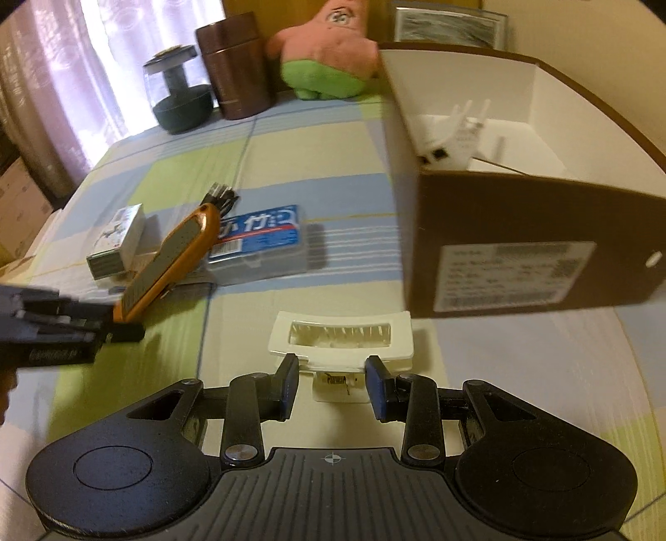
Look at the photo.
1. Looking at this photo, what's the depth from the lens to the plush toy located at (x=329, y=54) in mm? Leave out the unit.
387
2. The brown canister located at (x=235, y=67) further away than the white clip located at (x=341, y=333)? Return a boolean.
true
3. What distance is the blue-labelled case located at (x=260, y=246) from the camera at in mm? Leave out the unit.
236
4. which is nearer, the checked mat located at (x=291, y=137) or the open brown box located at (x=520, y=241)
open brown box
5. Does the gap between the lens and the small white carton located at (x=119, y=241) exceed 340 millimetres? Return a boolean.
false
